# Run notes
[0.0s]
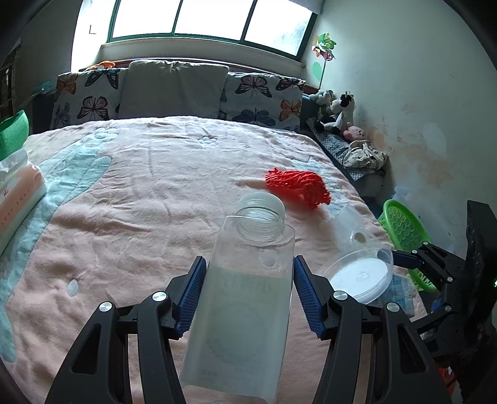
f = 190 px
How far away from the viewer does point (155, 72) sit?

Maybe 741 mm.

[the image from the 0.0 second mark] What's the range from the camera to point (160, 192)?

It's 248 mm away.

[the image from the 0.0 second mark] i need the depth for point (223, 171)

315 mm from the camera.

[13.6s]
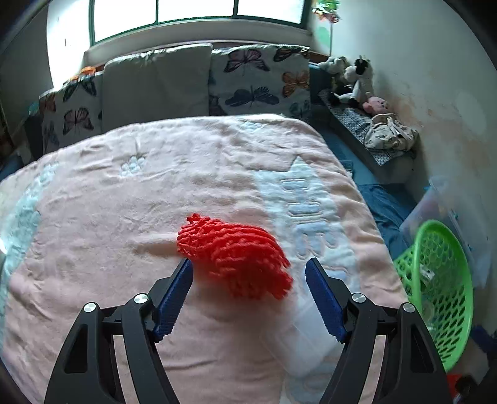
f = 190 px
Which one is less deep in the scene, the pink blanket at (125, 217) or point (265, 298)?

Looks like point (265, 298).

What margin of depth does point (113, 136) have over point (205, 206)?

Around 83 mm deeper.

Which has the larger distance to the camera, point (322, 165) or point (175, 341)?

Point (322, 165), by depth.

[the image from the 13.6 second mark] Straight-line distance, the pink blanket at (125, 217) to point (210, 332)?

158 mm

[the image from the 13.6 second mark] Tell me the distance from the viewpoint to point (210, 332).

135 mm, roughly.

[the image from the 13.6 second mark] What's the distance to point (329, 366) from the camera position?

118 mm or so.

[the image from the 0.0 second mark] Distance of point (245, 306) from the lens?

Roughly 92 mm.

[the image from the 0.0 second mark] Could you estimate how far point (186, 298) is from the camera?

Close to 79 mm.

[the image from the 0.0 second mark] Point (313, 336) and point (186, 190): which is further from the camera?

Point (186, 190) sits farther back.

